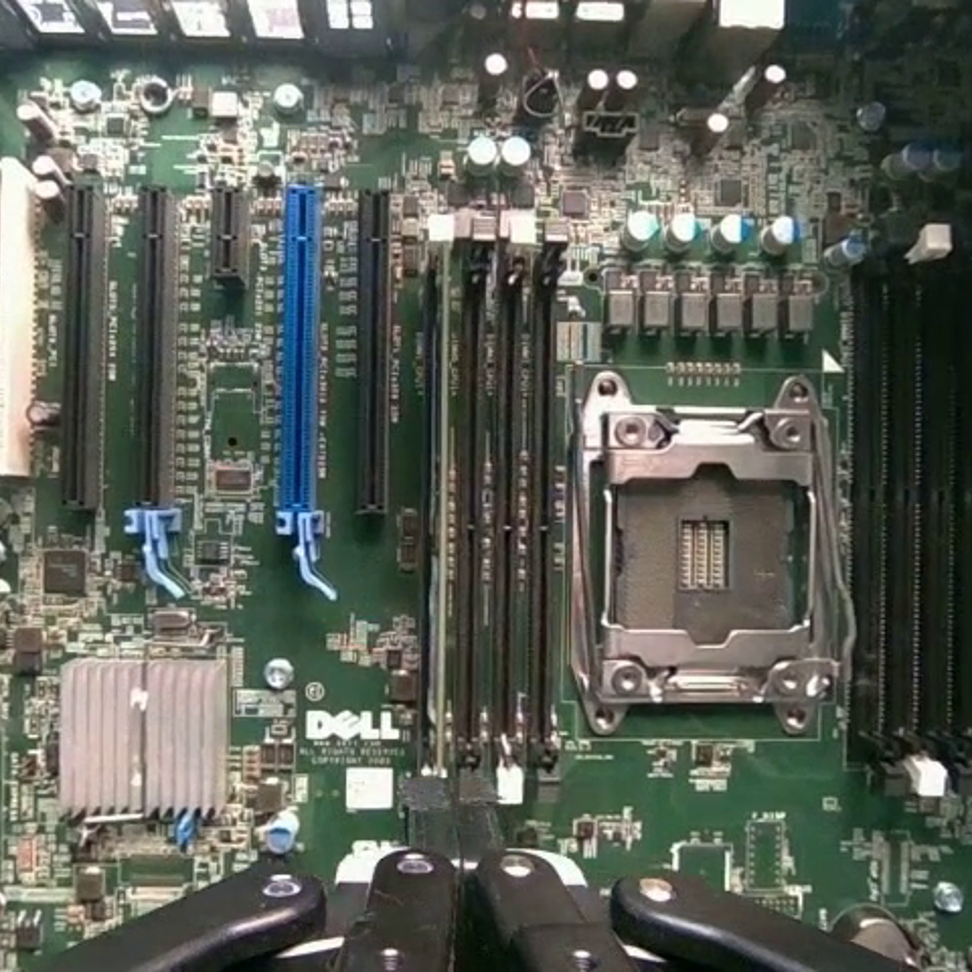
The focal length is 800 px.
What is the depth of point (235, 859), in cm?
23.0
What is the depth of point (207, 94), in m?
0.23
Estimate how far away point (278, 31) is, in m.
0.22
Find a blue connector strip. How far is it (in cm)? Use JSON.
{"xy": [298, 521], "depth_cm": 21.7}
